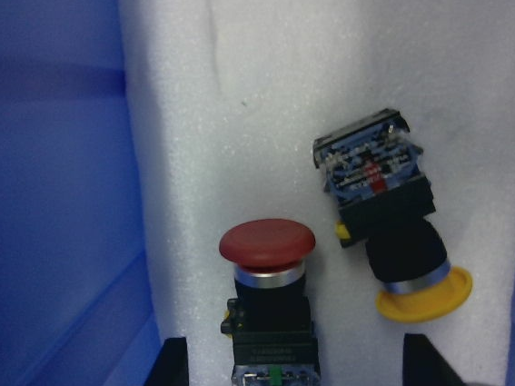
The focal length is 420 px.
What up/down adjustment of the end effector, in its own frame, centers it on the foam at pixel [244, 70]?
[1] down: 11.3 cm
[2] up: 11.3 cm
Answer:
2
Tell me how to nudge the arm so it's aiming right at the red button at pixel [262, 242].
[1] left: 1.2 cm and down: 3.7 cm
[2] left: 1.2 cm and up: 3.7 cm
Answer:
2
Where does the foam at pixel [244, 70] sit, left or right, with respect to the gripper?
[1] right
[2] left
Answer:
2
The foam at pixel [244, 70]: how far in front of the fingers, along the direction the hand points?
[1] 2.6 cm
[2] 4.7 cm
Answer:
2
